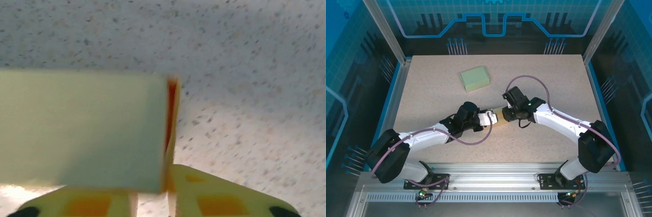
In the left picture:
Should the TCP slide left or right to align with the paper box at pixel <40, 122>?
Left.
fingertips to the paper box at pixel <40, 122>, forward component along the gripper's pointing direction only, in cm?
0.6 cm.
